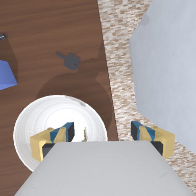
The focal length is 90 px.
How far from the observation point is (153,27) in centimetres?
44.3

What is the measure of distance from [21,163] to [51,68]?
0.231 m

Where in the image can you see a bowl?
(55, 118)

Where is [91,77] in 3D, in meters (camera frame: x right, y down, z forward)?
(-0.014, -0.041, 0.191)

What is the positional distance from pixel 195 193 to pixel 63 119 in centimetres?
176.1

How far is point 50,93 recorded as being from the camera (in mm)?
199

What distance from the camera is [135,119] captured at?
0.900 m

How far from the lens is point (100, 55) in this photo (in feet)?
0.604

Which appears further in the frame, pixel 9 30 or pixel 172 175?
pixel 9 30

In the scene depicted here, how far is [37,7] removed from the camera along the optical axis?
0.582 ft

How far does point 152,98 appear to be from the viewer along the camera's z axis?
56.1 centimetres

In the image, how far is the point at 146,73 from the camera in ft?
1.906

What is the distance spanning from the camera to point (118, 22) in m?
0.788

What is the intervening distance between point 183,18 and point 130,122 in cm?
80.0

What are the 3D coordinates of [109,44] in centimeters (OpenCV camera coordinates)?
(10.3, -47.4, 81.5)

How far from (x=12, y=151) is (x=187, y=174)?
1.564 metres

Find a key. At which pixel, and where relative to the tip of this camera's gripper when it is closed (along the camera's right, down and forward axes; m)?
(70, 61), offset (-0.061, -0.115, 0.048)
